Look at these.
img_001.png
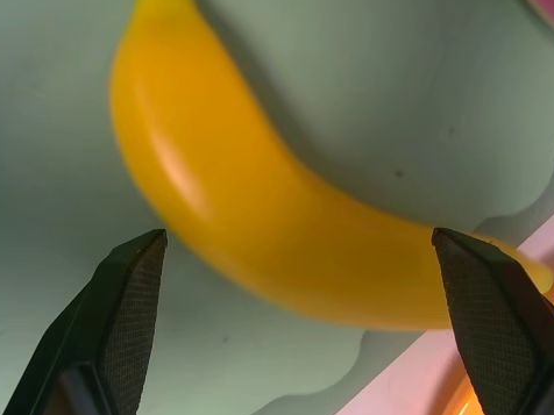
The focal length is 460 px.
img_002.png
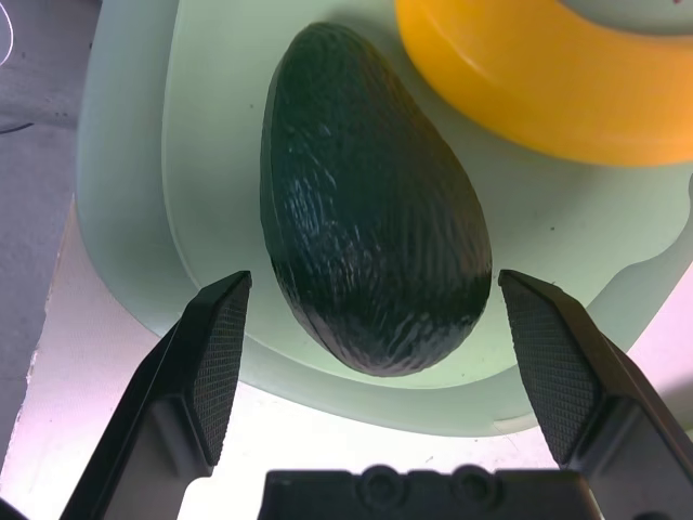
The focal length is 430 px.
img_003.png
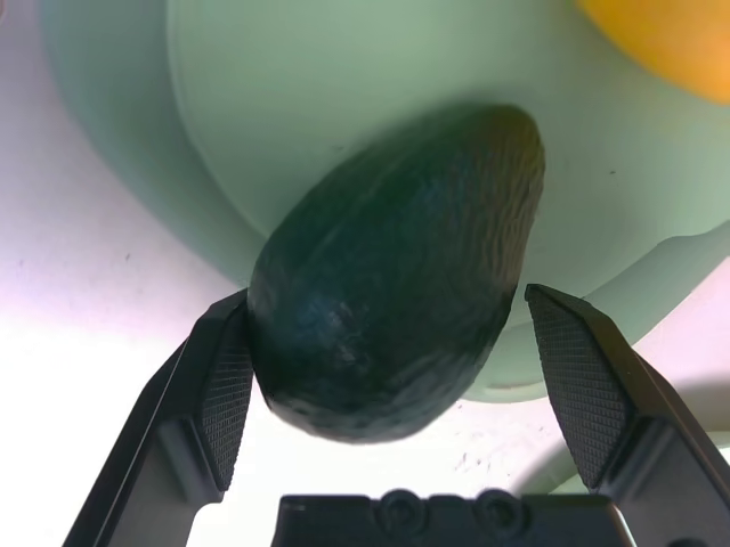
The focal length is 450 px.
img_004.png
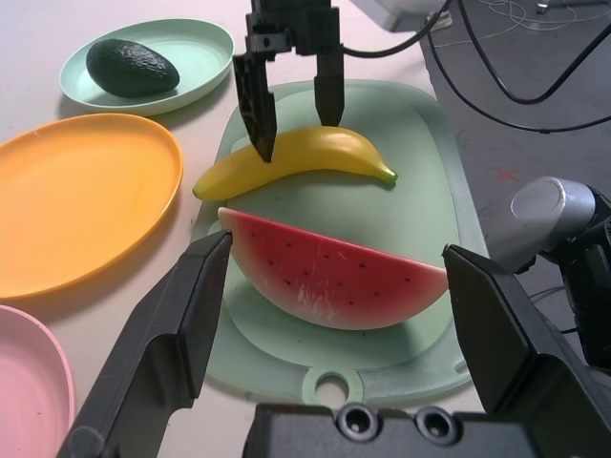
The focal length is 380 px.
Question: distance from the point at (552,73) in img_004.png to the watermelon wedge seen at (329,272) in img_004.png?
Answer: 190 cm

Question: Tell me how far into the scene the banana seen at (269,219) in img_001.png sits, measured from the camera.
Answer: 12 cm

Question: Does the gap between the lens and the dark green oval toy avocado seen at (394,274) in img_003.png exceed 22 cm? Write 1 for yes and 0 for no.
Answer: 0

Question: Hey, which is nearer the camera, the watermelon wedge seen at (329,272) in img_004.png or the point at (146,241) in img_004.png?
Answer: the watermelon wedge seen at (329,272) in img_004.png

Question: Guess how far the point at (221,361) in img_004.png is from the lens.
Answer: 21 cm

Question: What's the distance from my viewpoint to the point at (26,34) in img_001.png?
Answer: 10 cm

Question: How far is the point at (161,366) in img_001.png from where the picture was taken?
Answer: 14 cm

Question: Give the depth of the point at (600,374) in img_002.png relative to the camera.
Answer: 8 cm

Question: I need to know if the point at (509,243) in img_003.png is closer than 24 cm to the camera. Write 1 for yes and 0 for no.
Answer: 1

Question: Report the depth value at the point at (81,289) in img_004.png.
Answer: 25 cm

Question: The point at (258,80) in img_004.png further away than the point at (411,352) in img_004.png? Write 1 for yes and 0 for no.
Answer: 1

